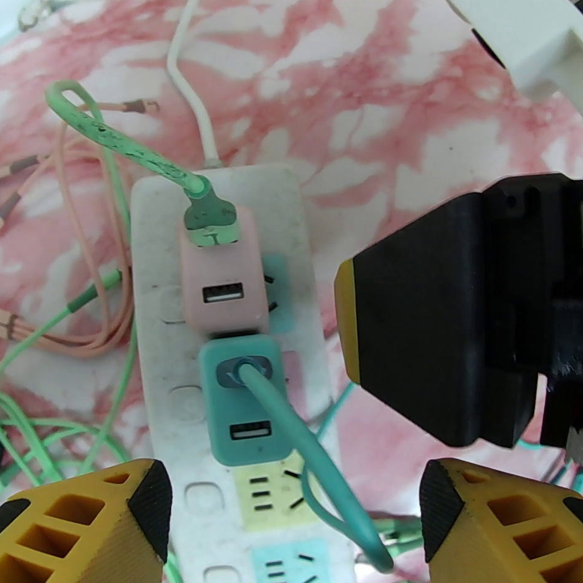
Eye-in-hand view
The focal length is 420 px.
1. Am I to the right of the power strip at (245, 530), meaning I should slide left?
Yes.
2. How far do the fingertips need to slide left or right to match up with the teal USB charger plug at (243, 436)? Measure in centimeters.
Left by 0.9 centimetres.
3. Along the gripper's forward direction, how far do the fingertips have left to the power strip at (245, 530)? Measure in centimeters.
Roughly 2.5 centimetres.
4. What is the remaining forward travel for the fingers to reach the teal USB charger plug at (243, 436)? Measure in centimeters.
Roughly 2.3 centimetres.
